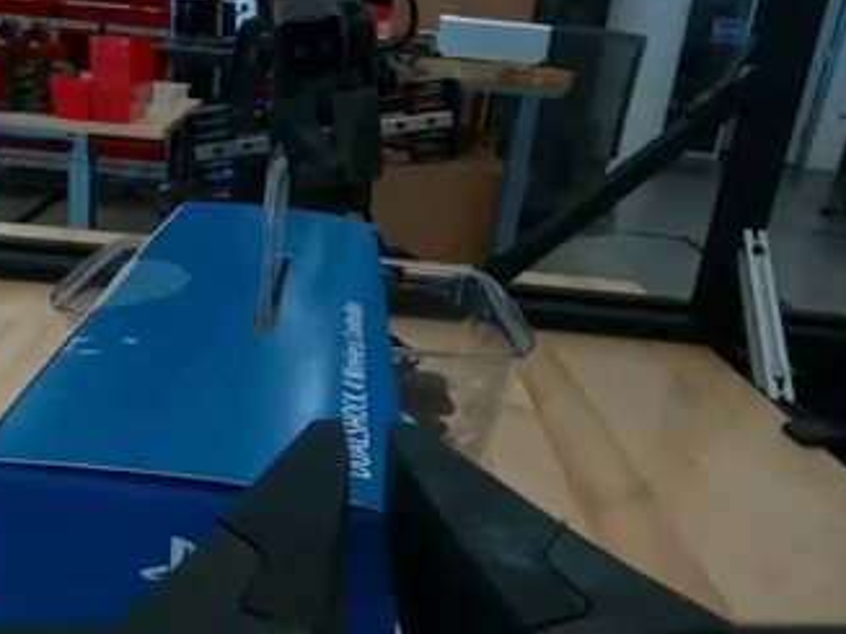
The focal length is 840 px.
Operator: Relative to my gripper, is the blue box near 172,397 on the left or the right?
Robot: left
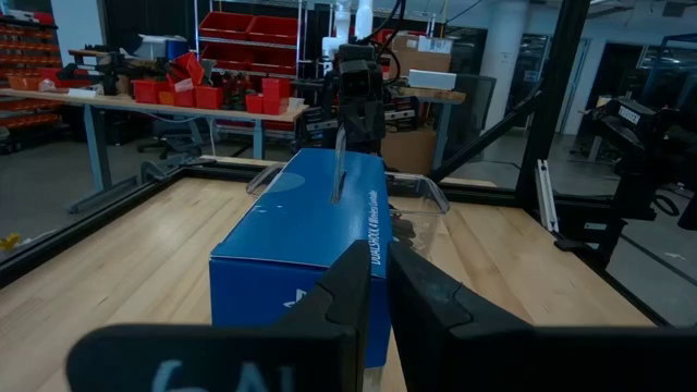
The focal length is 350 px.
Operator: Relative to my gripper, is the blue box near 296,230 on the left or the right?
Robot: left
